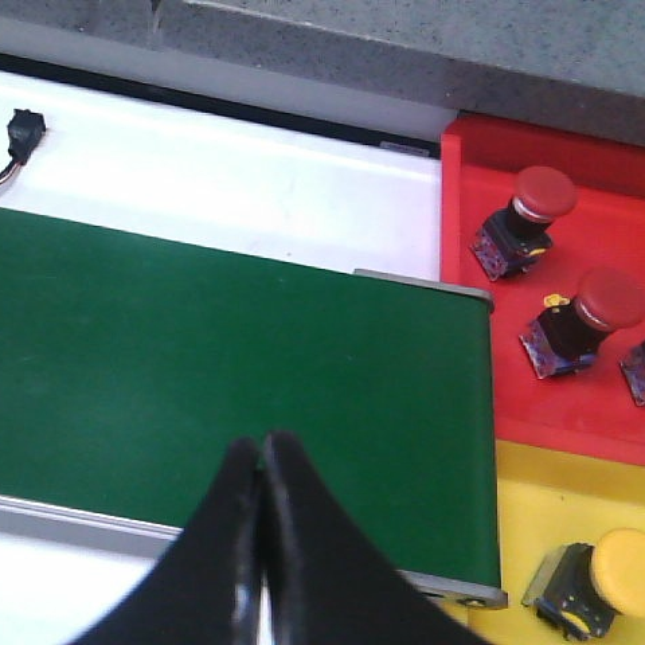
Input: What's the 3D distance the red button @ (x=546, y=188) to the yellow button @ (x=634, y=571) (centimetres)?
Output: 21.4 centimetres
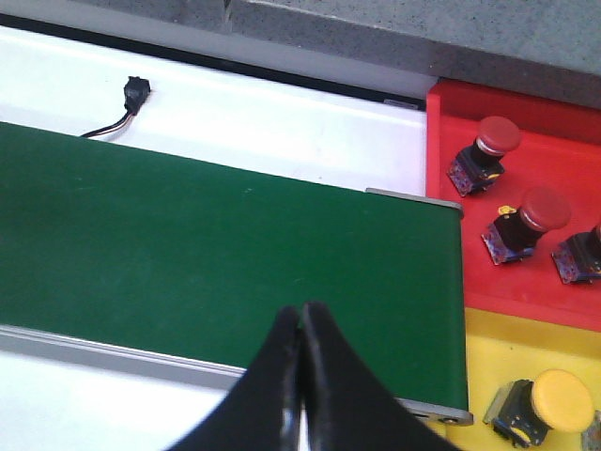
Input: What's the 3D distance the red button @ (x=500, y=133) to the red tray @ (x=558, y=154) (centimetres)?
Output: 14.5 centimetres
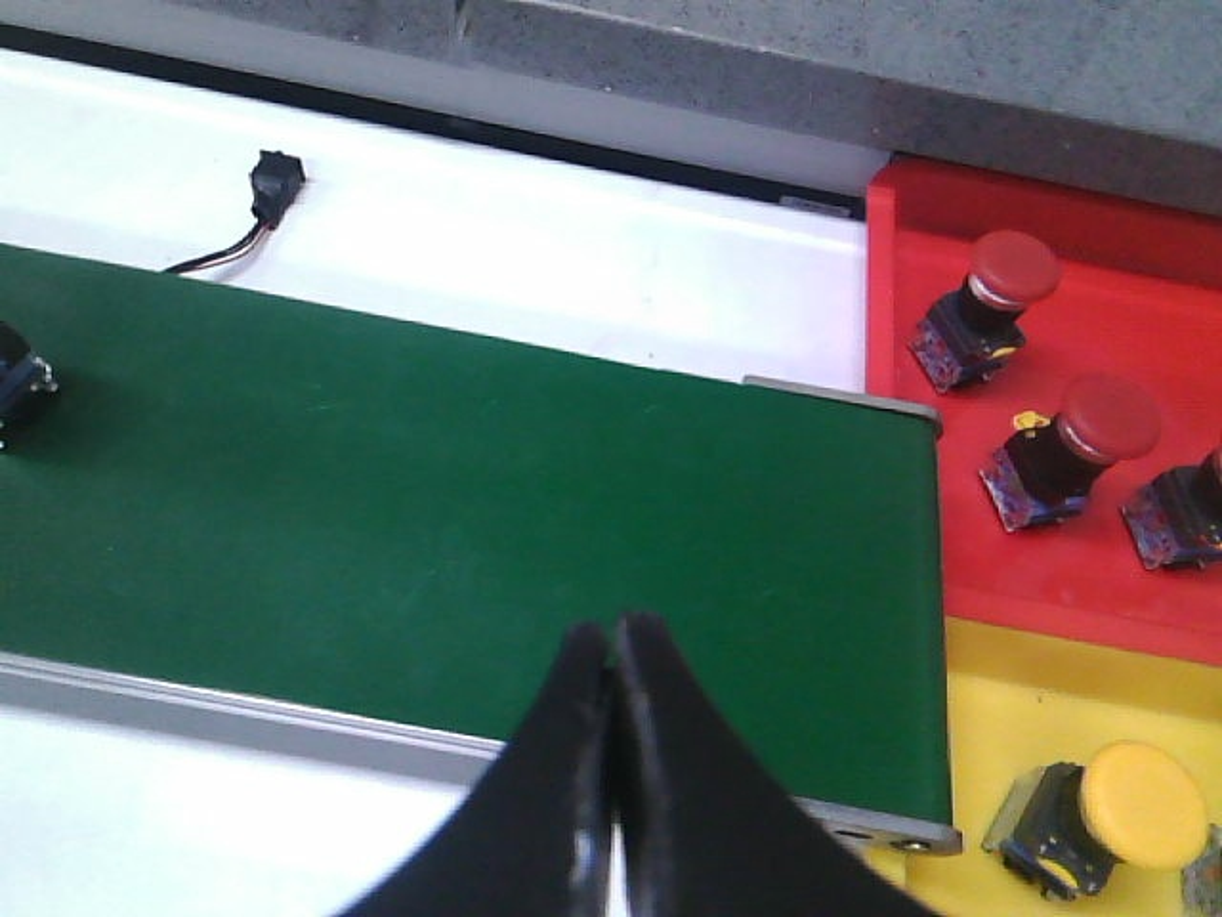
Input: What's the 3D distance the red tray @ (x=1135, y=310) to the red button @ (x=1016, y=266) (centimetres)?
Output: 14.4 centimetres
